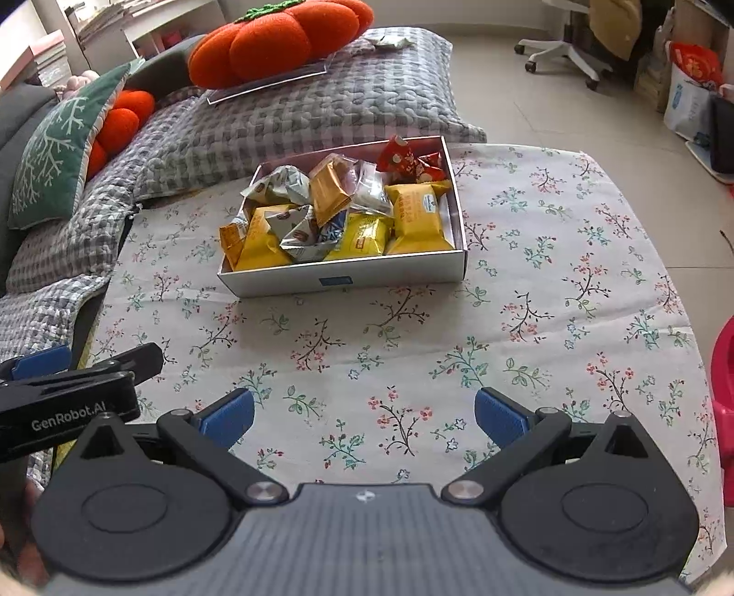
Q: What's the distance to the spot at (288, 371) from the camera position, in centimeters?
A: 32.1 cm
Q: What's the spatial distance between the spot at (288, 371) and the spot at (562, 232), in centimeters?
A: 33.8 cm
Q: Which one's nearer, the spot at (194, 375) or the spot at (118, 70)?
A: The spot at (194, 375)
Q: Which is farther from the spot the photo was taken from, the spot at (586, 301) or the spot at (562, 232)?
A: The spot at (562, 232)
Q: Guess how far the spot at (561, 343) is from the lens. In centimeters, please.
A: 27.9 cm
